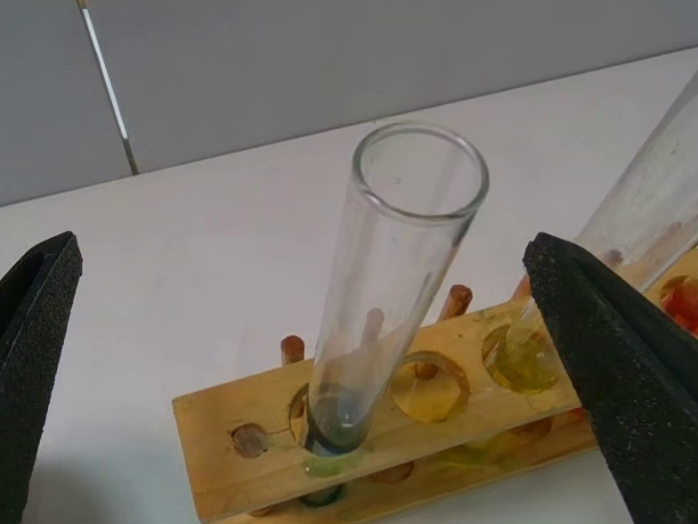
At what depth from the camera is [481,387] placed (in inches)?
6.89

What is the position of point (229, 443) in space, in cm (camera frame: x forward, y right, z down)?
(15.7, -3.4, 5.1)

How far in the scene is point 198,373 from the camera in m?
0.264

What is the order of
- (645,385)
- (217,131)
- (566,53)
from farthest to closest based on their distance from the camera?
1. (566,53)
2. (217,131)
3. (645,385)

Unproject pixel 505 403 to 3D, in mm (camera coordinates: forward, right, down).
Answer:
(173, 44, 41)

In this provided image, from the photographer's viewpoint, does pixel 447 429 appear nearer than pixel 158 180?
Yes

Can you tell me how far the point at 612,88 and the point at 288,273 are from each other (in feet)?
0.856

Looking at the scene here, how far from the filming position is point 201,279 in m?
0.295

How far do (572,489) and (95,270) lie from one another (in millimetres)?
246

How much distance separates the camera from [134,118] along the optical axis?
0.993ft

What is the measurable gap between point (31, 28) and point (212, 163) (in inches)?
5.04

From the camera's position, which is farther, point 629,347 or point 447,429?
point 447,429

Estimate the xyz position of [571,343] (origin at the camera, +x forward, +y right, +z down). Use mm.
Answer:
(112, 40, 15)

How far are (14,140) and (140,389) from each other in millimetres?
151

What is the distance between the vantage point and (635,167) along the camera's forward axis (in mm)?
121

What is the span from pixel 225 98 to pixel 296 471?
0.228 meters

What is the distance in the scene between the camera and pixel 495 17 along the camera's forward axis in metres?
0.352

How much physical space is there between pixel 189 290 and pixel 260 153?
0.352ft

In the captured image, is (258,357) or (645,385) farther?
(258,357)

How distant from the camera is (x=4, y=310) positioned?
8.7 centimetres

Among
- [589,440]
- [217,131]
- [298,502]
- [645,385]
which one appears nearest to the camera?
[645,385]

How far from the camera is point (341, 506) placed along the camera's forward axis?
0.735ft

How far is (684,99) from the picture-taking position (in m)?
0.107
